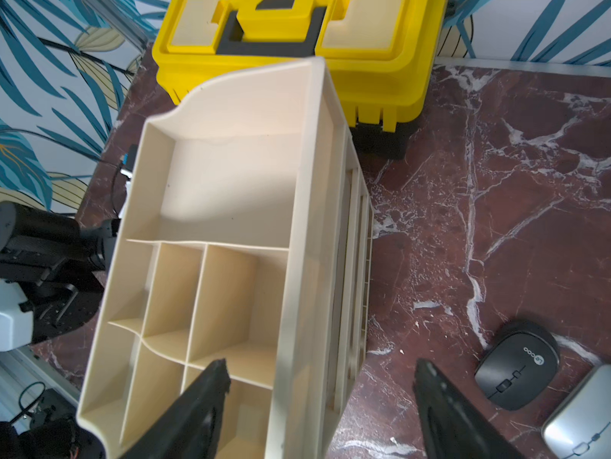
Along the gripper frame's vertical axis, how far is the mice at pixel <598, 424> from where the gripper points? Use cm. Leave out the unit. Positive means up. -20.3
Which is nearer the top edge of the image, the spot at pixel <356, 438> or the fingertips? the fingertips
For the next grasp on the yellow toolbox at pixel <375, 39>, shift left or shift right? right
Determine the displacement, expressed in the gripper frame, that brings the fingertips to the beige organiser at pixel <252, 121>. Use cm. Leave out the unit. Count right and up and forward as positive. -4.8, 6.8, 12.9
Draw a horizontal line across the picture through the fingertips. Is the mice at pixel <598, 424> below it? yes
